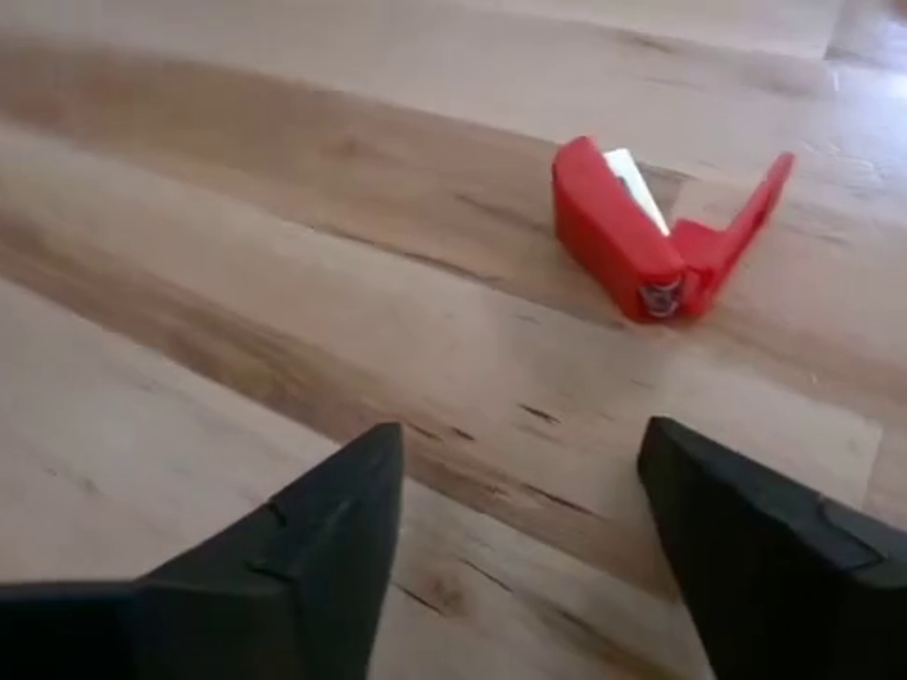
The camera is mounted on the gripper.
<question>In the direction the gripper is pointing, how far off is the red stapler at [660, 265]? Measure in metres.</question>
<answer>0.006 metres along the approach axis.</answer>
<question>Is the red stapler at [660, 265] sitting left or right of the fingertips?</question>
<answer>Looks like right.</answer>
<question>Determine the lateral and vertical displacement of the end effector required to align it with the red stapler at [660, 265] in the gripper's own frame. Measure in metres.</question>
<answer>The gripper should go 0.020 metres to the right and 0.031 metres up.</answer>
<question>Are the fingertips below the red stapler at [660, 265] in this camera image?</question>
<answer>Yes.</answer>
